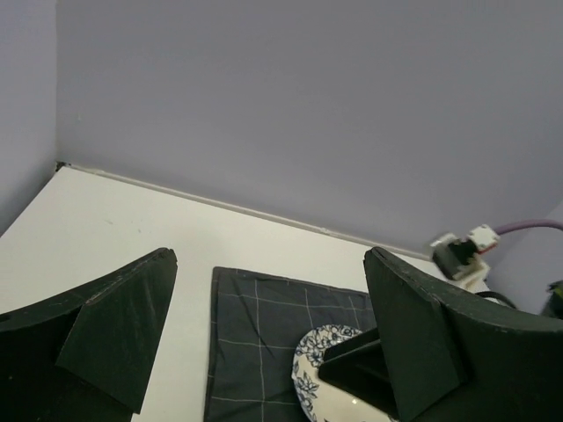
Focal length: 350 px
The plate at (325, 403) is on the left or the right of the end effector?
Right, I think.

How far forward along the approach axis does the plate sit relative to the gripper's fingertips in m?
The plate is 0.017 metres ahead.

